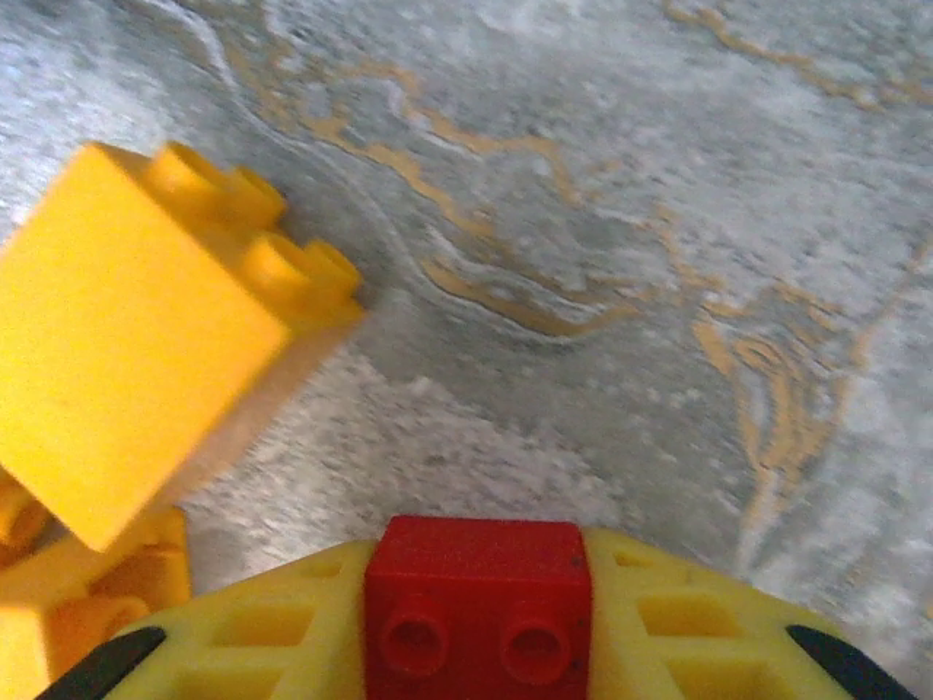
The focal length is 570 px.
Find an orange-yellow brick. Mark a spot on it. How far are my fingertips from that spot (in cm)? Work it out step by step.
Where the fingertips would meet: at (474, 566), depth ≈ 9.3 cm
Orange-yellow brick: at (156, 290), depth ≈ 6.4 cm
Forward = object depth − fingertip depth = 6.4 − 9.3 = -2.9 cm
Right of the fingertips ≈ -3.6 cm
Down from the fingertips ≈ -4.2 cm
Straight-line distance = √(forward² + right² + down²) = √((-2.9)² + (-3.6)² + (-4.2)²) = 6.2 cm
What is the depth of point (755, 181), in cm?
8.5
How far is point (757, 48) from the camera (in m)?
0.082
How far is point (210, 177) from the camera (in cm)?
7.1
